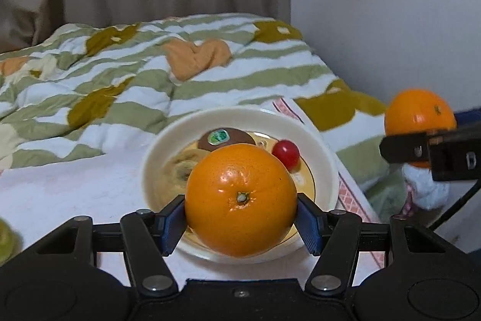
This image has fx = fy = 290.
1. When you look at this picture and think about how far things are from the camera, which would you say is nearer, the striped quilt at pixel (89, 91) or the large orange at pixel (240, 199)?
the large orange
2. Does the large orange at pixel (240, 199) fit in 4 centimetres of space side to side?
no
